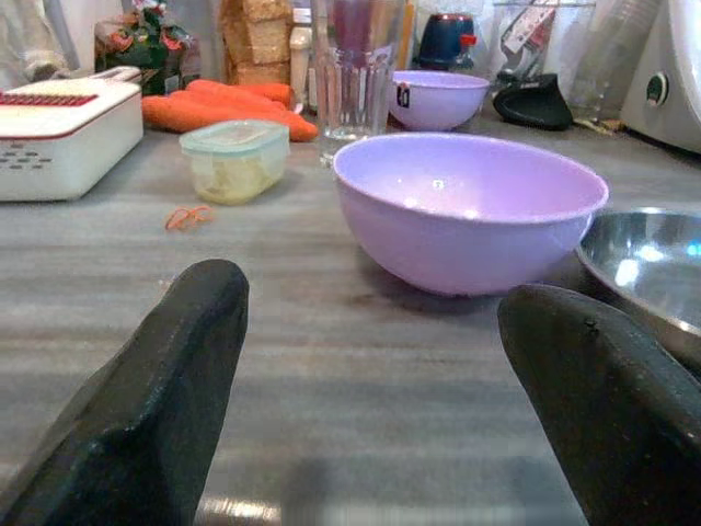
Which lies at the greater depth: the surface at (234, 477) or the surface at (165, 336)?
Answer: The surface at (234, 477).
how far between the surface at (165, 336) and the surface at (171, 46)
Answer: 633 millimetres.
How far is the surface at (382, 397) from where the picture was taken?
Answer: 181 millimetres.
how far behind the surface at (527, 258), depth-wise, is the surface at (497, 30)?
Answer: 454 millimetres.
What's the length of the vector from the surface at (234, 477) to the surface at (382, 397)?
Answer: 63 millimetres.
